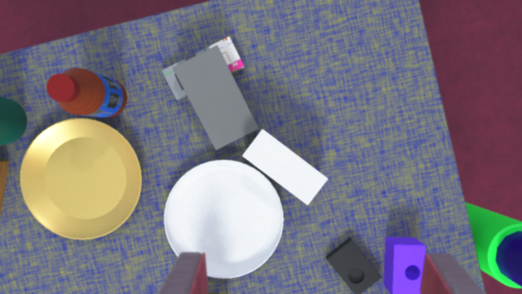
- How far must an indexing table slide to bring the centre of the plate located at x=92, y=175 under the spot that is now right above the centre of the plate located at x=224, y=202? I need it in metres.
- ~0.204 meters
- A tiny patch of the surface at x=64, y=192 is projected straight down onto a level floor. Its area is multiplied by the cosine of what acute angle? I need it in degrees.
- ~0 deg
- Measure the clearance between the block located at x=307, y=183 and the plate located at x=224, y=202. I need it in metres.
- ~0.007 meters
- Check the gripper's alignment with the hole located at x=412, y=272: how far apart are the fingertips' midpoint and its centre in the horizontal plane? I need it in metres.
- ~0.233 meters
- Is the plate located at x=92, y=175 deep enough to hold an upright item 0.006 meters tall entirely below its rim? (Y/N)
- Y
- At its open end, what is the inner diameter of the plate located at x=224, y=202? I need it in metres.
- ~0.162 meters
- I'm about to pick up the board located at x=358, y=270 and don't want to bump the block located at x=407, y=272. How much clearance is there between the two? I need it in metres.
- ~0.007 meters
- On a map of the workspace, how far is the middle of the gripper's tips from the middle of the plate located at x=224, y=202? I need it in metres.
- ~0.104 meters
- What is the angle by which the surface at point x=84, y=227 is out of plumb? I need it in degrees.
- ~63 deg
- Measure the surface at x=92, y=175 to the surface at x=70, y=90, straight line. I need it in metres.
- ~0.162 meters
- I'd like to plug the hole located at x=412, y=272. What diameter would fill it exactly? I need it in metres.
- ~0.021 meters
